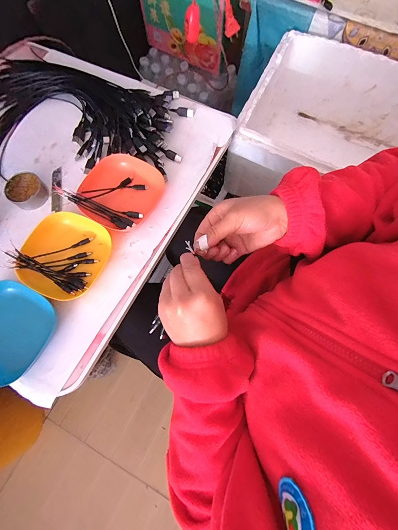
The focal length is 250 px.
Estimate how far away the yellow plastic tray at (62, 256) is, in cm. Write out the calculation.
Opposite edges: (89, 219), (37, 292)
Physical size ~ 15.2 cm
Apparent size = sqrt((89 - 37)**2 + (292 - 219)**2) = 90 px
Depth = focal length * physical size / apparent size = 250 * 15.2 / 90 = 42.2 cm
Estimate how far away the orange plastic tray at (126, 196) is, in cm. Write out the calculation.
Opposite edges: (141, 160), (99, 223)
Physical size ~ 13.8 cm
Apparent size = sqrt((141 - 99)**2 + (223 - 160)**2) = 76 px
Depth = focal length * physical size / apparent size = 250 * 13.8 / 76 = 45.4 cm
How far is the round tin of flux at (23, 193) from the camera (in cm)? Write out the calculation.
Opposite edges: (3, 191), (49, 191)
Physical size ~ 8.4 cm
Apparent size = 49 - 3 = 46 px
Depth = focal length * physical size / apparent size = 250 * 8.4 / 46 = 45.7 cm
